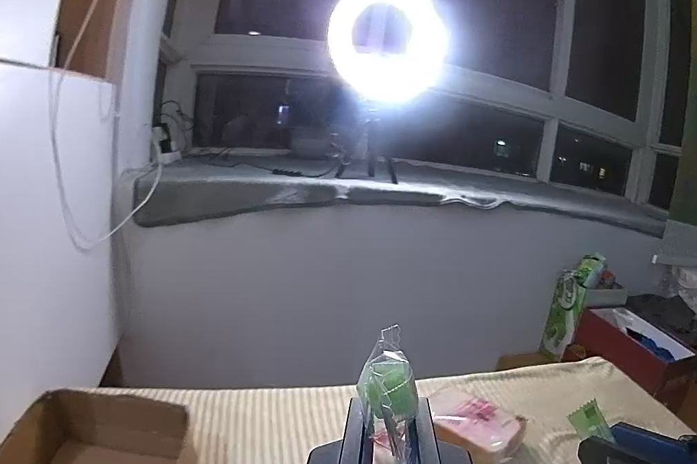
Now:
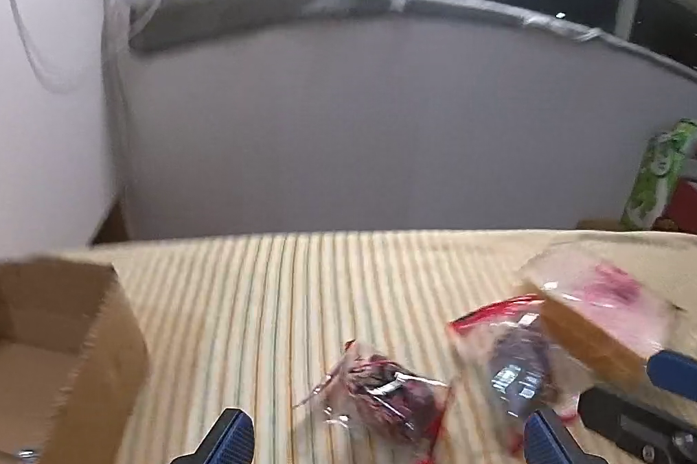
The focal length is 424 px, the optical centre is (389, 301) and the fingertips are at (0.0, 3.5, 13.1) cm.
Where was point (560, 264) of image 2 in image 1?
[441, 401]
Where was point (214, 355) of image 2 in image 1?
[239, 461]
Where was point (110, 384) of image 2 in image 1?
out of view
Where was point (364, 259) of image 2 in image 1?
[326, 404]
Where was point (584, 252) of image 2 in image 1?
[463, 390]
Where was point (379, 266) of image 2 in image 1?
[337, 408]
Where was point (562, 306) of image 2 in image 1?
[440, 427]
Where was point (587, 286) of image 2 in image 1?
[458, 413]
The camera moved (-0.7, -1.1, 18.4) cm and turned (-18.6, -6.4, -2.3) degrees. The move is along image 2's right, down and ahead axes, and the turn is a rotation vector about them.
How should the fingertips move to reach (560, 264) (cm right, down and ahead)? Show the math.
Match in image 1: (441, 401)
Lens distortion: too large to triangulate
Depth by eye ≈ 26.2 cm
Right of the camera ≈ 11.2 cm
Down from the camera ≈ -2.4 cm
From the fingertips = (right, down, depth) - fingertips = (11.2, -2.4, 26.2) - (0.0, 3.5, 13.1) = (11.2, -5.9, 13.1) cm
Between the fingers? no
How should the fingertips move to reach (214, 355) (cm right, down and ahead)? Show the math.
Match in image 1: (239, 461)
Lens distortion: too large to triangulate
Depth by eye ≈ 22.1 cm
Right of the camera ≈ -9.8 cm
Down from the camera ≈ 3.0 cm
From the fingertips = (right, down, depth) - fingertips = (-9.8, 3.0, 22.1) - (0.0, 3.5, 13.1) = (-9.8, -0.5, 9.0) cm
Between the fingers? no
